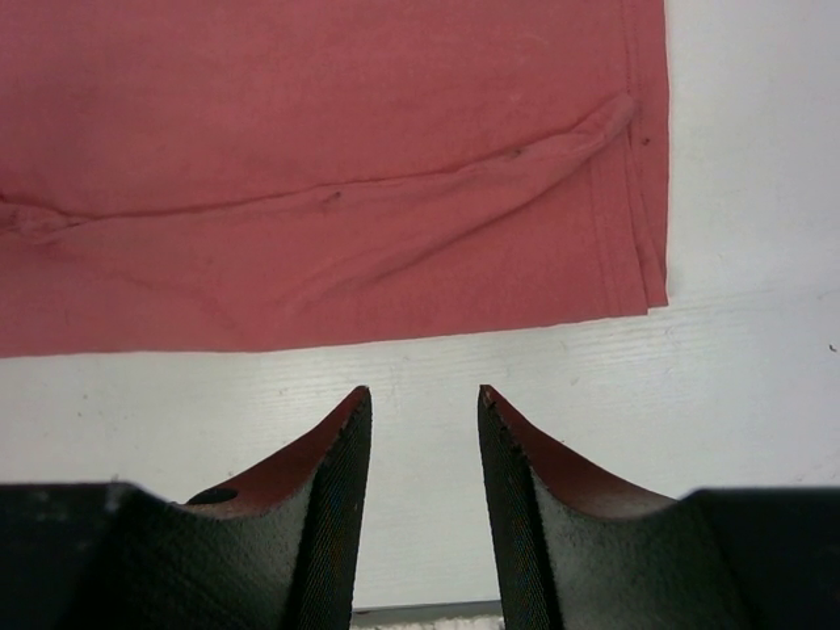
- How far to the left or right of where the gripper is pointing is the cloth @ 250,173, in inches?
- Around 4.4 in to the left.
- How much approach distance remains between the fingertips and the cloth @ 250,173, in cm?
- 19.3 cm in the pointing direction.
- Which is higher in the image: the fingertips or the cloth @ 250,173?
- In the image, the cloth @ 250,173 appears higher than the fingertips.
